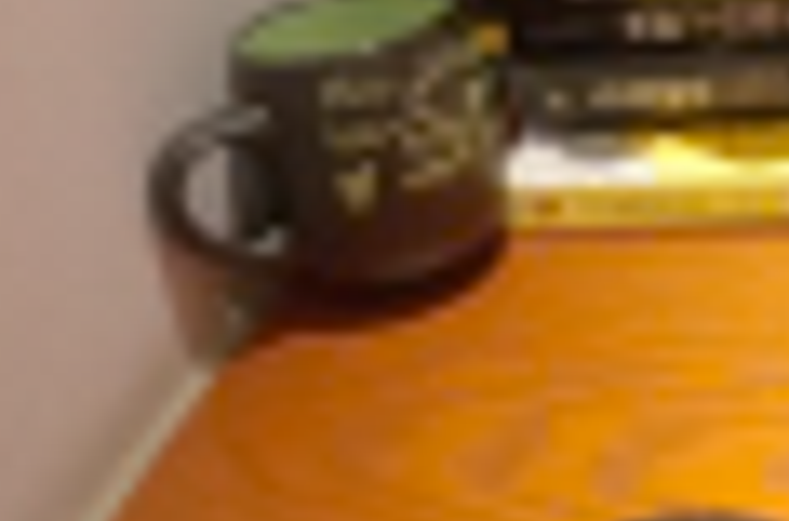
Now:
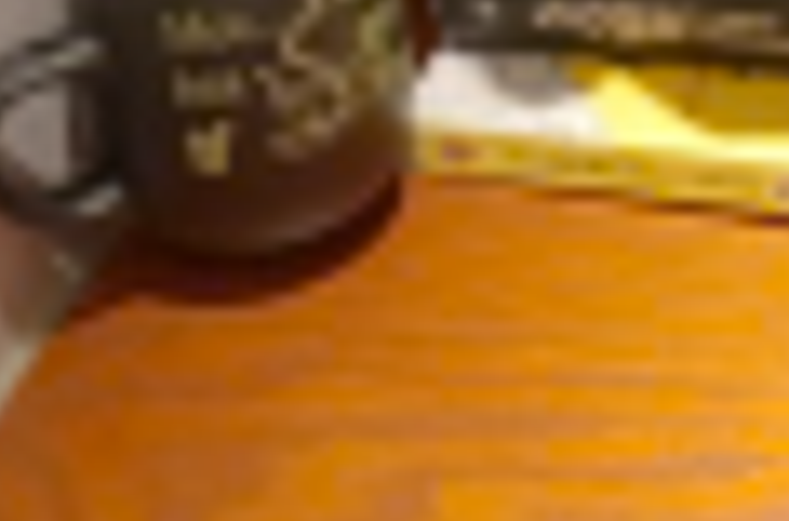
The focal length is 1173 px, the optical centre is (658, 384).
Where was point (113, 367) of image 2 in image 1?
[278, 378]
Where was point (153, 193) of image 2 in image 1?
[311, 231]
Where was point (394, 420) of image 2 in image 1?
[515, 384]
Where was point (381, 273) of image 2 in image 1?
[491, 299]
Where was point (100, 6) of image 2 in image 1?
[261, 85]
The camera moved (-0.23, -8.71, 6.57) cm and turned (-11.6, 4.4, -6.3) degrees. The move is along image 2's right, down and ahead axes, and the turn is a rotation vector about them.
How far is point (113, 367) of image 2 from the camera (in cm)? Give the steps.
Same point in image 1: (278, 378)
Lens distortion: too large to triangulate
Depth ≈ 29.2 cm
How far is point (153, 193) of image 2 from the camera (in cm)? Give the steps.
Same point in image 1: (311, 231)
Lens distortion: too large to triangulate
Depth ≈ 27.5 cm
